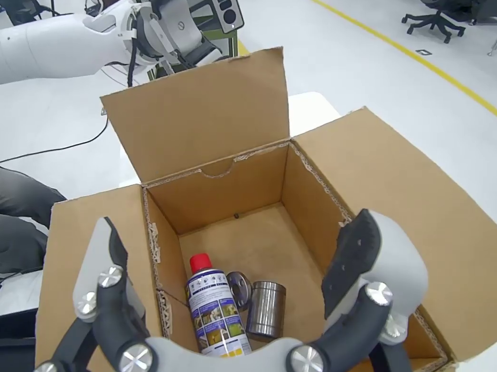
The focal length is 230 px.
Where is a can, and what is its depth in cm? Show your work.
Pixel: (217, 322)
Edges: (191, 314), (233, 300)
Size in pixels = sqrt((233 - 191)^2 + (314 - 300)^2) = 44 px
Physical size: about 6.2 cm
Depth = focal length * physical size / size in pixels = 230 * 6.2 / 44 = 32.4 cm
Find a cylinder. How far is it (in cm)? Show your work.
Pixel: (266, 310)
Edges: (263, 339), (270, 281)
Size in pixels = sqrt((270 - 263)^2 + (339 - 281)^2) = 58 px
Physical size: about 7.8 cm
Depth = focal length * physical size / size in pixels = 230 * 7.8 / 58 = 30.9 cm
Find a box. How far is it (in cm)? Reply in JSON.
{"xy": [249, 195], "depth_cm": 41.6}
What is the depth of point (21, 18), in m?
1.968
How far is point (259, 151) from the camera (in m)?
0.340
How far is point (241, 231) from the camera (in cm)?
43.4
